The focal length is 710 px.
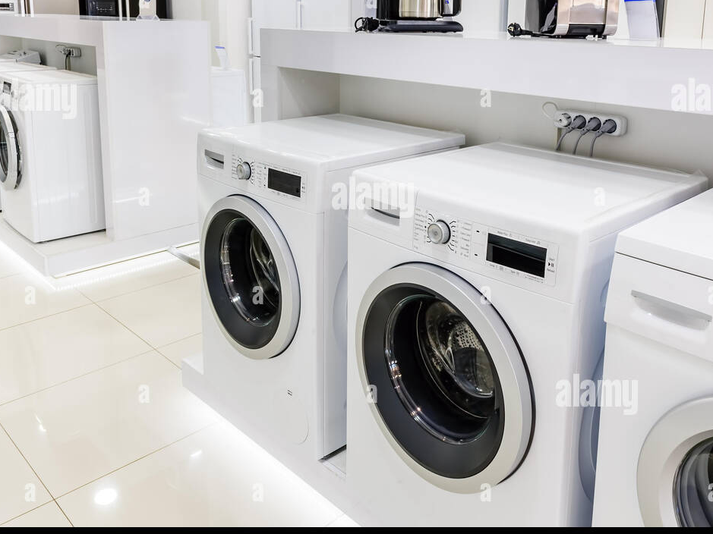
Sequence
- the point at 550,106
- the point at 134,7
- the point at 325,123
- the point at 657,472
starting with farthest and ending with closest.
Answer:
1. the point at 134,7
2. the point at 325,123
3. the point at 550,106
4. the point at 657,472

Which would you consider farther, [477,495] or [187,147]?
[187,147]

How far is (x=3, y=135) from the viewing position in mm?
4079

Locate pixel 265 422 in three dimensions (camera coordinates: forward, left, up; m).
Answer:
(2.25, 0.28, -0.49)

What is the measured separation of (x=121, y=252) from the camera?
153 inches

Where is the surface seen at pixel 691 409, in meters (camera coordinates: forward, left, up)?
(1.16, -0.55, -0.23)

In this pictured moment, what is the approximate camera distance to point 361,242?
5.62ft

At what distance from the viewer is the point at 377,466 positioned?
6.01 feet

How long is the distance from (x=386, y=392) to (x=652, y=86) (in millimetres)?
918

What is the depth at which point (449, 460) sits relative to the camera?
5.33ft

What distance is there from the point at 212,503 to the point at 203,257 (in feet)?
2.50

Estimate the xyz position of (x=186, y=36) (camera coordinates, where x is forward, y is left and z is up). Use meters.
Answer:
(3.87, 0.94, 1.27)

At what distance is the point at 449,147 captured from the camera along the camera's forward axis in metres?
2.15

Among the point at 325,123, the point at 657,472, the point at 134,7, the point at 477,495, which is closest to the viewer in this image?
the point at 657,472

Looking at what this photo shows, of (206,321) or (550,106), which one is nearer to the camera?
(550,106)

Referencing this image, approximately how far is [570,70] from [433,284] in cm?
58

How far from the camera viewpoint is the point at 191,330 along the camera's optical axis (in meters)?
3.12

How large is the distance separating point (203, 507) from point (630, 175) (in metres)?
1.45

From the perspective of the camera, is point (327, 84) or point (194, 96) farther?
point (194, 96)

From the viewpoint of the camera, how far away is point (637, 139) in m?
1.83

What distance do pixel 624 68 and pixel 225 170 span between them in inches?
46.8

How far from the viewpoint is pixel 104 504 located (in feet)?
6.66

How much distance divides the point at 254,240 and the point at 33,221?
2.07 meters
